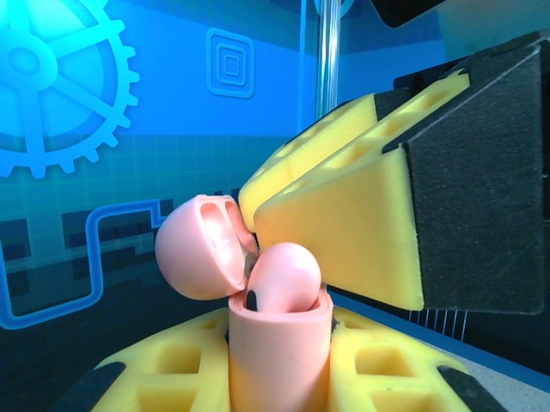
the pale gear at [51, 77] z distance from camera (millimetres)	436
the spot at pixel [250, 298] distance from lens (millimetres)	66
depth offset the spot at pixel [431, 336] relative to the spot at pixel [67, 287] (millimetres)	223
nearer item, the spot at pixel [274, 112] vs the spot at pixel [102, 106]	spot at pixel [102, 106]
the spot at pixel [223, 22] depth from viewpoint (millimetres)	608
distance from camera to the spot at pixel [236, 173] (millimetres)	684
